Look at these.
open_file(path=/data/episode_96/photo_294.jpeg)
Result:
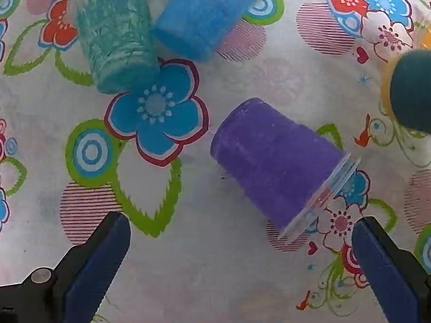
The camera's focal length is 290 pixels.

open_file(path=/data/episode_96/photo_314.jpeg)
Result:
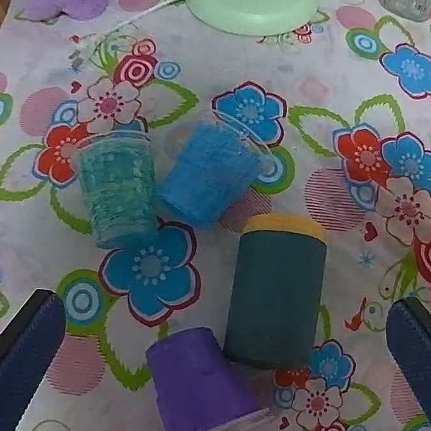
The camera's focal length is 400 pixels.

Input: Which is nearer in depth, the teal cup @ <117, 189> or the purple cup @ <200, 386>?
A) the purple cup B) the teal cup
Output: A)
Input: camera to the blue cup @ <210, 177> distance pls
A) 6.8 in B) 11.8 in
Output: B)
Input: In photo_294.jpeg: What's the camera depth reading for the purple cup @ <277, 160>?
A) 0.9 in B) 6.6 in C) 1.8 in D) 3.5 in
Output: B)
